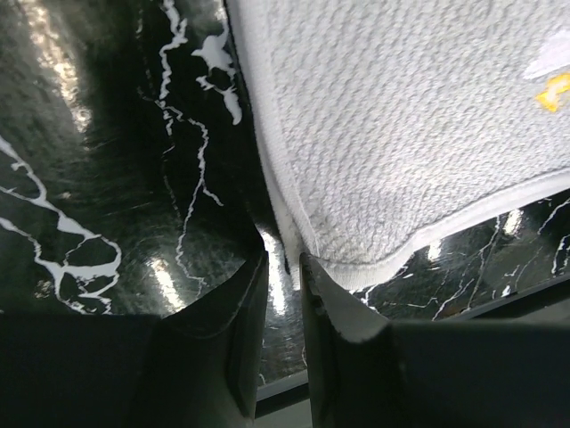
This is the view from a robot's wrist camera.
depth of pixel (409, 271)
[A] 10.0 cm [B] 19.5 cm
B
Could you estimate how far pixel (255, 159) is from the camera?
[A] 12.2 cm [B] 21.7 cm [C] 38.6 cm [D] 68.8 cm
A
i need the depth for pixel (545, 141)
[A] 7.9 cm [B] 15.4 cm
B
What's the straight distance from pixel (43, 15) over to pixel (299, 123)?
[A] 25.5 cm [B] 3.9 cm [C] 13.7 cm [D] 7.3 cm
D
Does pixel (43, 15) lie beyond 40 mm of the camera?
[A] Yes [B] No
A
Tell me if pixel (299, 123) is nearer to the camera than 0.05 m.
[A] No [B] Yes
A
